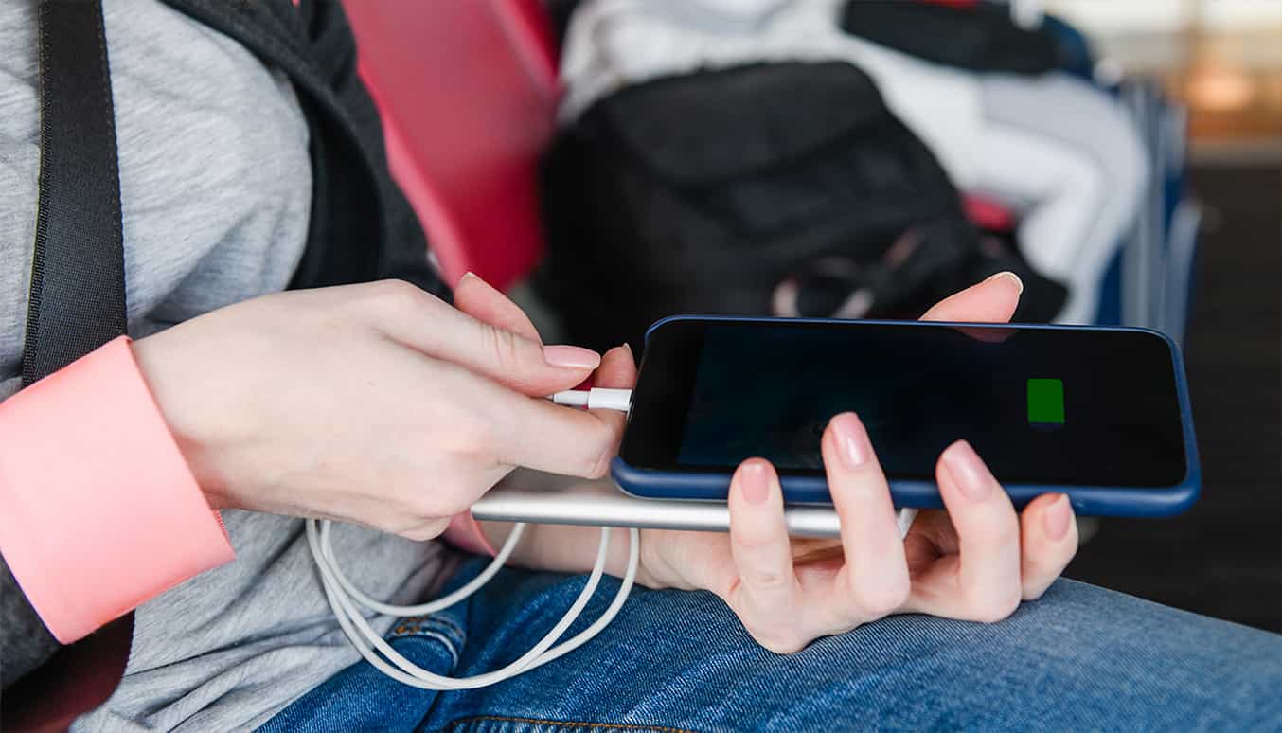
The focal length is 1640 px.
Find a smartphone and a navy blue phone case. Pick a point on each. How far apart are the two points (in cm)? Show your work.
Smartphone: at (913, 407), depth ≈ 44.1 cm
Navy blue phone case: at (928, 490), depth ≈ 41.8 cm
Difference across the image ≈ 2.0 cm
Depth difference = 44.1 - 41.8 = 2.3 cm
Total distance = sqrt(difference across the image^2 + depth difference^2) = sqrt(2.0^2 + 2.3^2) = 3.0 cm
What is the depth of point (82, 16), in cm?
46.2
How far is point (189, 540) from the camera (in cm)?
41.6
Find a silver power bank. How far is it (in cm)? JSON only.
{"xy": [623, 508], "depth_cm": 45.2}
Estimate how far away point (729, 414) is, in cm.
44.9
